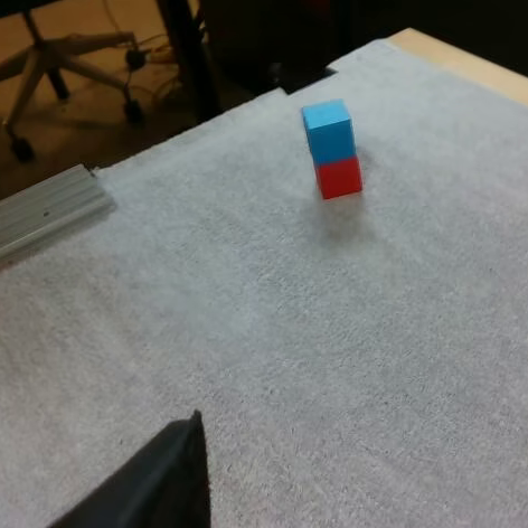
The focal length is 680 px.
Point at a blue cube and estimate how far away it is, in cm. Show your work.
Pixel: (329, 128)
Edge pixels: (323, 102), (336, 161)
Span in pixels = sqrt((336 - 323)**2 + (161 - 102)**2) = 60 px
True span ~ 5.4 cm
Depth = focal length * true span / span in pixels = 680 * 5.4 / 60 = 61.2 cm
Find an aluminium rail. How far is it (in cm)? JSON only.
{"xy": [39, 215], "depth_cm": 66.7}
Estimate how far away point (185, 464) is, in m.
0.10
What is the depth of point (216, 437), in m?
0.47
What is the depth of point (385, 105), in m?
0.75
